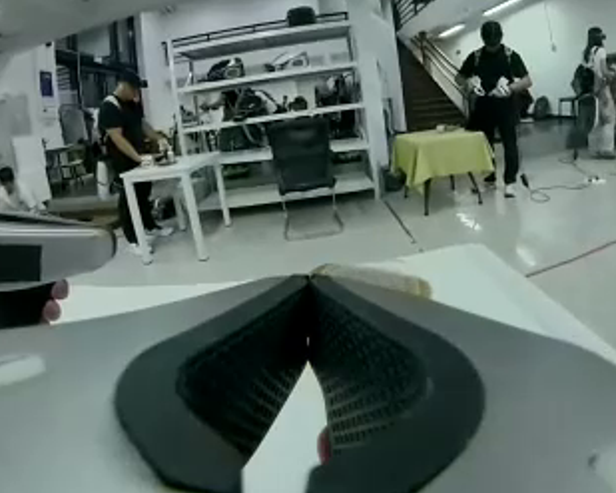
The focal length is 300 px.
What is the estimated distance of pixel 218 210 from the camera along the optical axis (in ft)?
11.46

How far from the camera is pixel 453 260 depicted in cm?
46.5

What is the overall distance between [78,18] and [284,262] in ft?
13.86

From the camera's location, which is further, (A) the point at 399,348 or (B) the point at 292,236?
(B) the point at 292,236

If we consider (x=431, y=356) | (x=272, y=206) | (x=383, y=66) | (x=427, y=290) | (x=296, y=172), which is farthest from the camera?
(x=383, y=66)

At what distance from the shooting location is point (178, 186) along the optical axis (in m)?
3.12

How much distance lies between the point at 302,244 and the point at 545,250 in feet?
5.70

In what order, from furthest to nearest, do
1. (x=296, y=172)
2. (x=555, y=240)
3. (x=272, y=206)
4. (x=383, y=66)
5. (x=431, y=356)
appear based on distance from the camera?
(x=383, y=66) > (x=272, y=206) > (x=296, y=172) > (x=555, y=240) > (x=431, y=356)

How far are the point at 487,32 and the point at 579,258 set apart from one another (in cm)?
201.1

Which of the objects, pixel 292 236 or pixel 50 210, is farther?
pixel 50 210

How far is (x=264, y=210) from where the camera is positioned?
10.899 ft

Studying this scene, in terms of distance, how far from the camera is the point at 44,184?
3.84 metres

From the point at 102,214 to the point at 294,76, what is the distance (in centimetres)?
301.7

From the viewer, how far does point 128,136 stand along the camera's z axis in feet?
7.66

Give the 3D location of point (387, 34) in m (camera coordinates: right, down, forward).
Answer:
(1.426, -3.548, 4.191)

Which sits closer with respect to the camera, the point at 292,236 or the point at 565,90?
the point at 292,236

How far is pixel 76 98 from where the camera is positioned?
16.156ft

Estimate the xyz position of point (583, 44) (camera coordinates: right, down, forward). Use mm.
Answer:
(4253, -2607, 2838)

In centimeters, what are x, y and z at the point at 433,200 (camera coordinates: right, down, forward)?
(120.4, -38.9, 276.5)

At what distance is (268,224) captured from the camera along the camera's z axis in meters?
2.94

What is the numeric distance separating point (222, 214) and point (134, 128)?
134.4 centimetres

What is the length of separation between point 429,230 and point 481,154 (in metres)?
0.77

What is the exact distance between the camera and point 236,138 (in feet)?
11.48
